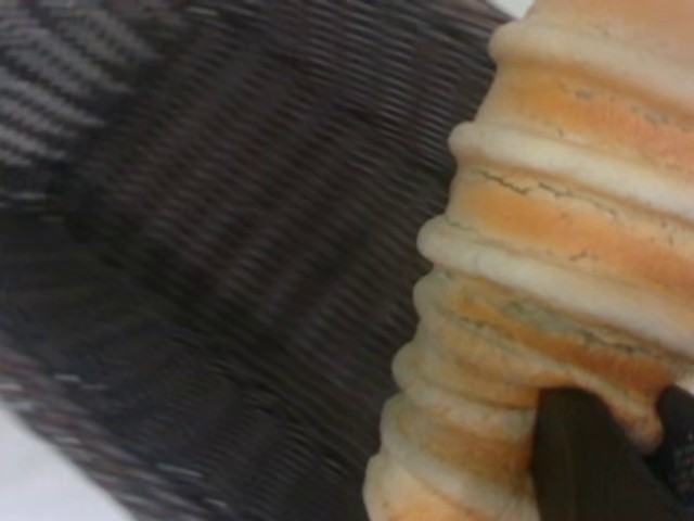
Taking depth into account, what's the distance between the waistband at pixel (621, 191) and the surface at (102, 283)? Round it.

Can't see any waistband

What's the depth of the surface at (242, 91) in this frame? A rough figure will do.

321 mm

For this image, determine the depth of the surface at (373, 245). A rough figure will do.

307 mm

